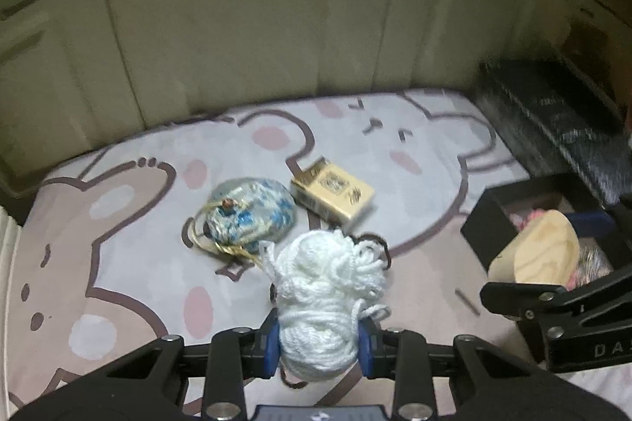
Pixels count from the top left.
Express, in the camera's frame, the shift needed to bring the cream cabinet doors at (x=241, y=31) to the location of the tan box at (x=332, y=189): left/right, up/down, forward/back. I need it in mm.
113 right, 214 down and 30 back
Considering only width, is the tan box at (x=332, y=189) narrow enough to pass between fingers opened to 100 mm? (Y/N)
Y
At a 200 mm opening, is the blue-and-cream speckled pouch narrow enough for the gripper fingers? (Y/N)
Y
